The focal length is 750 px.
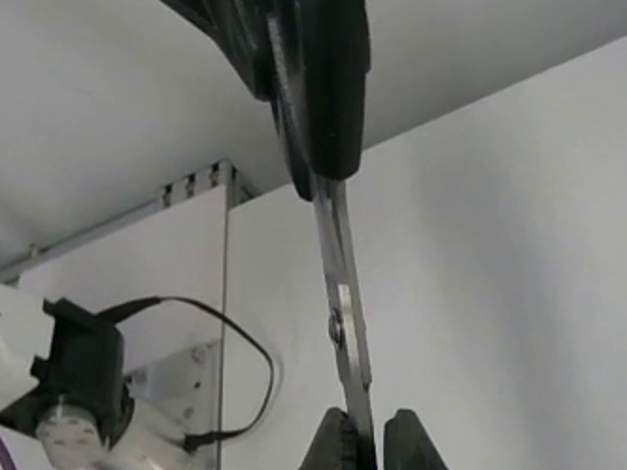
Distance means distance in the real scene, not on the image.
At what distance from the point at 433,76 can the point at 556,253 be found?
0.946 ft

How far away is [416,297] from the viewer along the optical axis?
57.0 centimetres

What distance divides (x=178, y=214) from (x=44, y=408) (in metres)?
0.348

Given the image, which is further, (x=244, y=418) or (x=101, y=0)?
(x=101, y=0)

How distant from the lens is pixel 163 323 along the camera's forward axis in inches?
27.02

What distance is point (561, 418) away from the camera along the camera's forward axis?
0.448 metres

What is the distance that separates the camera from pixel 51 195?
845 millimetres

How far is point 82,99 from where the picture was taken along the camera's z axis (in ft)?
2.513

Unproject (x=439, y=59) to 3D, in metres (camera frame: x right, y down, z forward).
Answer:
(0.125, -0.172, 0.744)

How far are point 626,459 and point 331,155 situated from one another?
0.376 meters

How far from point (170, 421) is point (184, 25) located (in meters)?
0.365

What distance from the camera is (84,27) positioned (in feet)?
2.350

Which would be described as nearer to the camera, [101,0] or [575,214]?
[575,214]

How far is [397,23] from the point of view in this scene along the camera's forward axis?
71.8 centimetres

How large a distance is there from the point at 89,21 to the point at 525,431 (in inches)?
20.82

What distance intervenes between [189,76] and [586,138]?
15.00 inches

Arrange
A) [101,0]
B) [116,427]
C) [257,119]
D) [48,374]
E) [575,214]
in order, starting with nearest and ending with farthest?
[48,374]
[116,427]
[575,214]
[101,0]
[257,119]

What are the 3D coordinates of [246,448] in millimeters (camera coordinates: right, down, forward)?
(-51, 162, 557)

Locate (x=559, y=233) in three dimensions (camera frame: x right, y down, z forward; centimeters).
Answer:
(18.3, -0.1, 54.1)

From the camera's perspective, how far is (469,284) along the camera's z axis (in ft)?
1.812

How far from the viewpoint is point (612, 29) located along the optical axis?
721 mm

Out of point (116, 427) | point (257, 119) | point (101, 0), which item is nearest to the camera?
point (116, 427)

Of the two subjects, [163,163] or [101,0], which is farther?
[163,163]
